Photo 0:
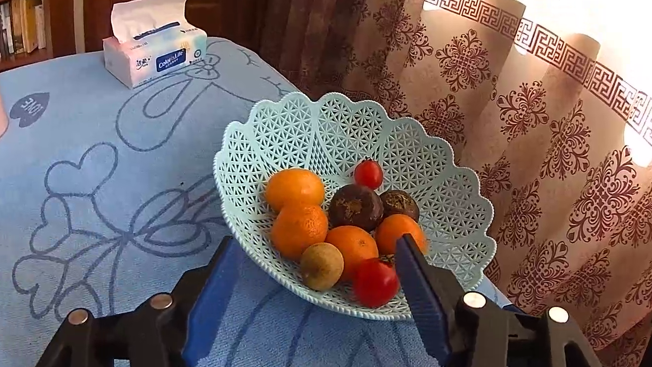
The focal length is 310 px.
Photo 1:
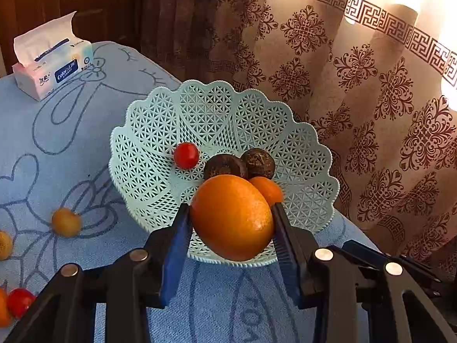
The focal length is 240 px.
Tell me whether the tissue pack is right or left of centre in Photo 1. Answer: left
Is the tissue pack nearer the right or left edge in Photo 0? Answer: left
